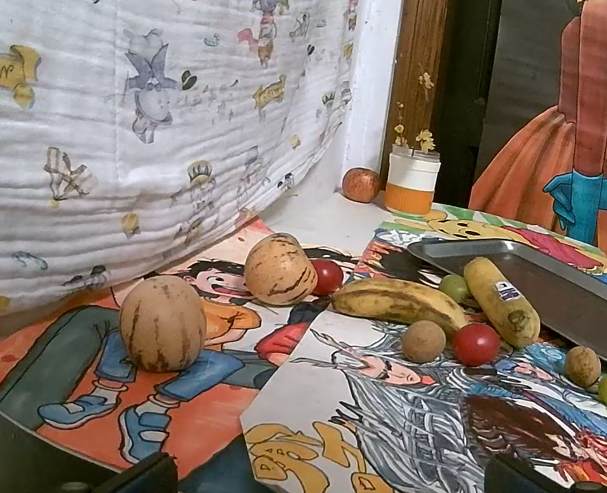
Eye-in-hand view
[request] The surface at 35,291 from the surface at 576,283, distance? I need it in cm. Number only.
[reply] 55.6
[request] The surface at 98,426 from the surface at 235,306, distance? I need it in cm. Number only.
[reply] 16.0
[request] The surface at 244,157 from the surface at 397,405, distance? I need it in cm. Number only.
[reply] 27.9
